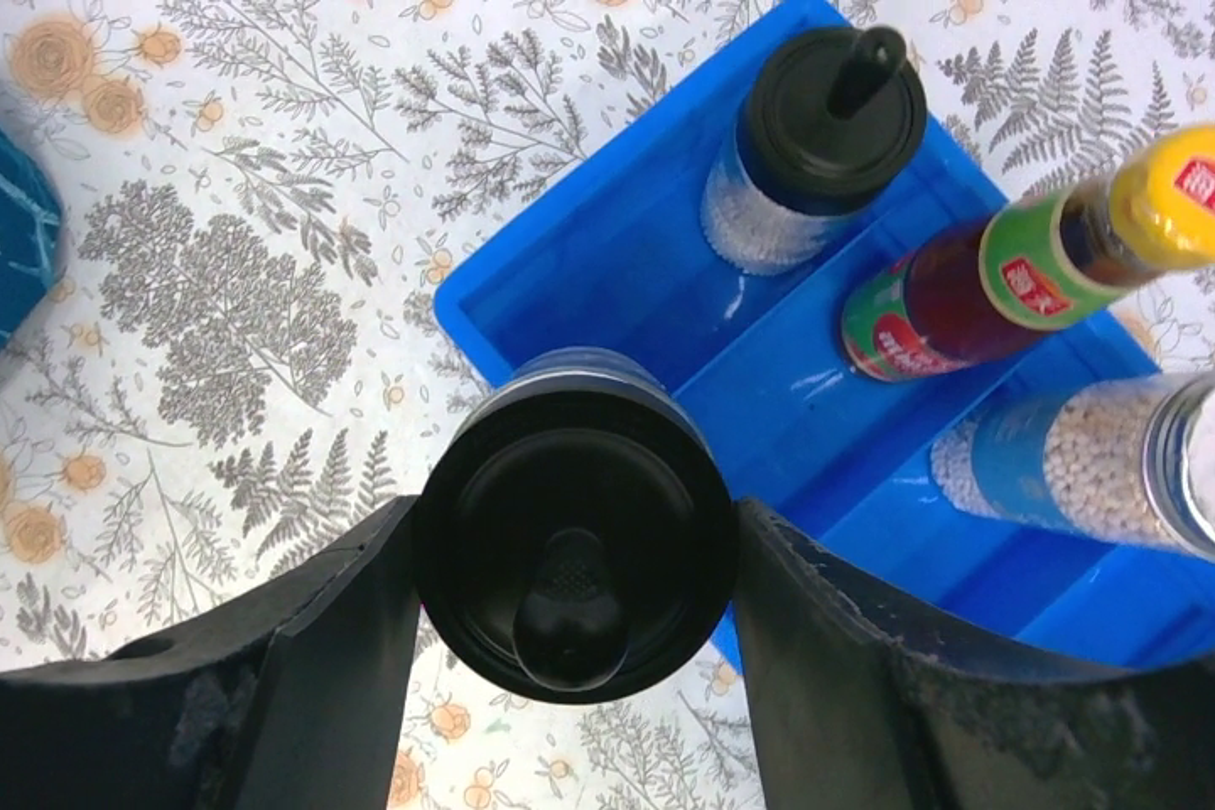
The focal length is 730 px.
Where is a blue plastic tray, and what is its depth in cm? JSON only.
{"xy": [601, 274], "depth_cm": 36.1}
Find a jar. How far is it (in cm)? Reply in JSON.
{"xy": [1143, 463], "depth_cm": 21.7}
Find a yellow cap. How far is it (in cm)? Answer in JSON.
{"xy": [1197, 186], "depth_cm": 16.7}
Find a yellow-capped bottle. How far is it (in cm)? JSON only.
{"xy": [1023, 270], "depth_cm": 21.3}
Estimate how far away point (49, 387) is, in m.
0.365
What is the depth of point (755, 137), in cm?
25.5
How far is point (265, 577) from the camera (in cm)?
35.9
